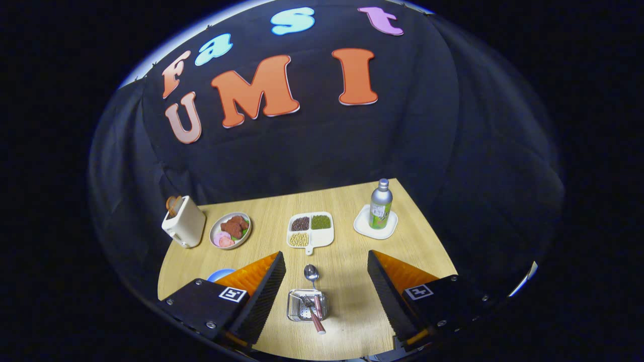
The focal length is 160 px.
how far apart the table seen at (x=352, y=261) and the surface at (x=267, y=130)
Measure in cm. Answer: roughly 61.8cm
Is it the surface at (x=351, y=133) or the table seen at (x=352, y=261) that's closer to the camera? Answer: the table seen at (x=352, y=261)
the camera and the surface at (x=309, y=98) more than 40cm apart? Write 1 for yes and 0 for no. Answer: 1
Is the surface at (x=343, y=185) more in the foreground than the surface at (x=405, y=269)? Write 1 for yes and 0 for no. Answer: 0
